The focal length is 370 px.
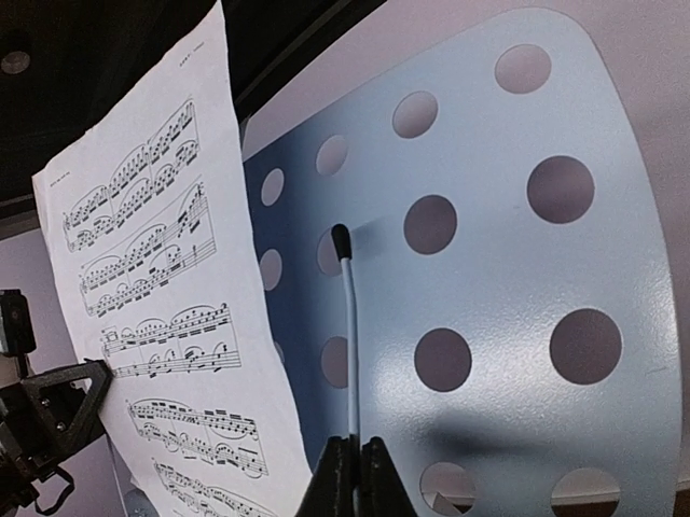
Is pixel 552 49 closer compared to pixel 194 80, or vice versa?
pixel 552 49

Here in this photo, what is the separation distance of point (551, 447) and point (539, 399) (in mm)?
15

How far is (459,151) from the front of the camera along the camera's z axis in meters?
0.11

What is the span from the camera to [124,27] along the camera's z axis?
1.47 metres

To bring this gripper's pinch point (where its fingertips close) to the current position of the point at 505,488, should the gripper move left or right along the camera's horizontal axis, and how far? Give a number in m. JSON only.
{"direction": "right", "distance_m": 0.043}

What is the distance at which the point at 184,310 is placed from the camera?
0.16 meters

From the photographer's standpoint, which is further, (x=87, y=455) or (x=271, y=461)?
(x=87, y=455)

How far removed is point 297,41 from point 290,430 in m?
2.38

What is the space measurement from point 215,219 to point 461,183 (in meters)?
0.10

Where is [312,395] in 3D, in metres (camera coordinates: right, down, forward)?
(-0.015, 0.055, 0.137)

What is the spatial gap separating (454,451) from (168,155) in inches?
6.76

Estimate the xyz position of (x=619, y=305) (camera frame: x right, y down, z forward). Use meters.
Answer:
(0.069, 0.013, 0.076)

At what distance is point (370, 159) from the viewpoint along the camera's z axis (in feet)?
0.44

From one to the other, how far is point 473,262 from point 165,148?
149mm

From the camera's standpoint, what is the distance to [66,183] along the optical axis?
212 mm

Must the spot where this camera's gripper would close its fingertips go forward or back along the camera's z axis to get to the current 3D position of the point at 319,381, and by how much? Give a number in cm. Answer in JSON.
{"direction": "forward", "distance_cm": 4.3}

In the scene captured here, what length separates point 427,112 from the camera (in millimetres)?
122

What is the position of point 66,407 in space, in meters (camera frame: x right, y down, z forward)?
(-0.205, 0.110, 0.193)

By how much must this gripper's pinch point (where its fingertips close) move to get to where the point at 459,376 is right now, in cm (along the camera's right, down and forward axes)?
(3.1, -1.9, 0.9)

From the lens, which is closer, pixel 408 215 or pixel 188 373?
pixel 408 215

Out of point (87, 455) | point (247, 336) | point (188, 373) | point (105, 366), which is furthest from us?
point (87, 455)

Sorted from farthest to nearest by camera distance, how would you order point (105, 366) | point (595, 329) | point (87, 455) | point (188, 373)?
point (87, 455) > point (105, 366) > point (188, 373) > point (595, 329)

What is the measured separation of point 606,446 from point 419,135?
11.5 centimetres

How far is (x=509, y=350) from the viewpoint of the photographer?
0.305 ft

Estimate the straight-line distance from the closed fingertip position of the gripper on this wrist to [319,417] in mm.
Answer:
44

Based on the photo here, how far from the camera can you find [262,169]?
0.18 meters

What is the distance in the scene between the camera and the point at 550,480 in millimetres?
78
